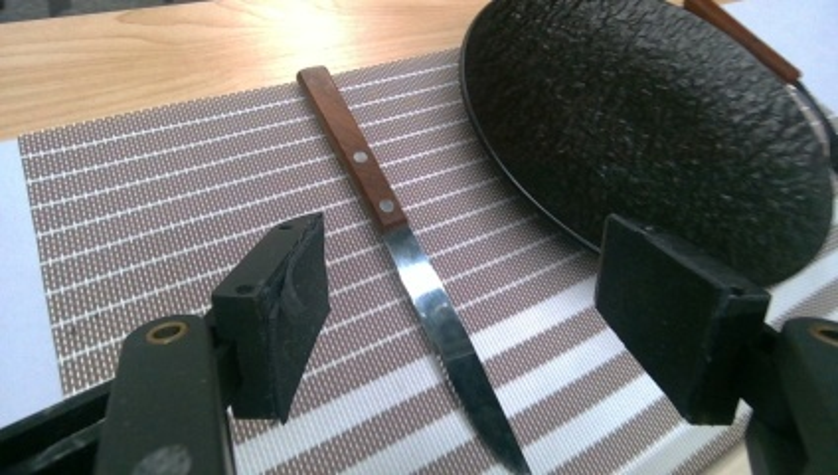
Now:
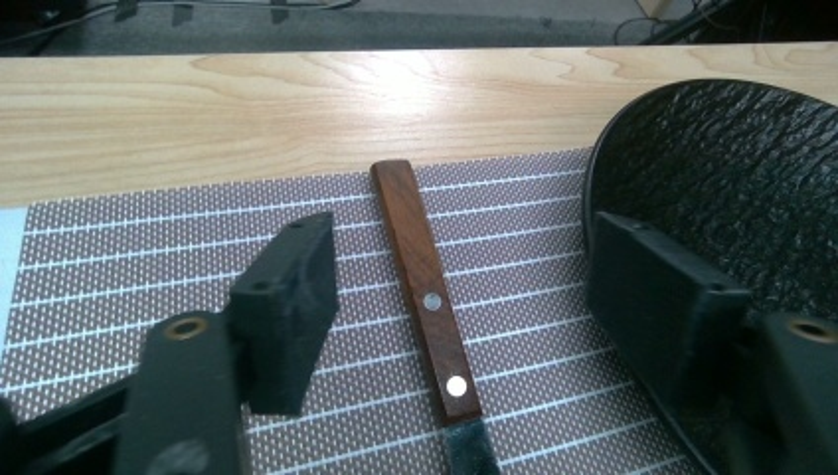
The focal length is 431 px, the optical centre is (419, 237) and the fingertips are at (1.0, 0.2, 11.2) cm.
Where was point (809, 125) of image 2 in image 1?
[625, 9]
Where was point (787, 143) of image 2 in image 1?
[611, 23]
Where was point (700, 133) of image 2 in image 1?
[546, 22]
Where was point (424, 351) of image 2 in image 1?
[361, 194]
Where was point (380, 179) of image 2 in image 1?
[306, 82]
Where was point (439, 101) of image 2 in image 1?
[344, 28]
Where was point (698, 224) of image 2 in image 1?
[550, 87]
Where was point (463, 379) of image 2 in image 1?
[391, 201]
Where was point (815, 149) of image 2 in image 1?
[631, 25]
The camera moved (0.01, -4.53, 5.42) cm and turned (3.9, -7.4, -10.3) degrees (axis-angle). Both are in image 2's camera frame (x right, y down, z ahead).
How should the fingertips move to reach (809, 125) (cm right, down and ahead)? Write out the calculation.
Match in image 1: (625, 9)
Lens distortion: small
Without the rotation = (625, 9) rotated by (-3.9, 7.4, 10.3) degrees = (728, 76)
Parallax in x = 728 - 809 = -81 px
Pixels from centre = 728 - 419 = 309 px
Depth = (focal length · move right - pixels from centre · move ahead) / parallax = (431 · 0.01 - 309 · 5.42) / (-81) = (4.31 - 1674.78) / (-81) = -1670.47 / (-81) = 20.6 cm
Right of the camera ≈ 18.9 cm
Down from the camera ≈ -5.4 cm
Offset = (right, down, depth) - fingertips = (18.9, -5.4, 20.6) - (1.0, 0.2, 11.2) = (17.9, -5.6, 9.4) cm
Would closing now pinch that exact spot? no
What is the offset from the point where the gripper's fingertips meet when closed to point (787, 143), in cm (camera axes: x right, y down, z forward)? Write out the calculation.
Match in image 1: (611, 23)
Lens distortion: small
Without the rotation = (611, 23) rotated by (-3.9, 7.4, 10.3) degrees = (710, 88)
Parallax in x = 710 - 787 = -77 px
Pixels from centre = 710 - 419 = 291 px
Depth = (focal length · move right - pixels from centre · move ahead) / parallax = (431 · 0.01 - 291 · 5.42) / (-77) = (4.31 - 1577.22) / (-77) = -1572.91 / (-77) = 20.4 cm
Right of the camera ≈ 17.7 cm
Down from the camera ≈ -4.5 cm
Offset = (right, down, depth) - fingertips = (17.7, -4.5, 20.4) - (1.0, 0.2, 11.2) = (16.7, -4.7, 9.2) cm
Would closing now pinch that exact spot? no
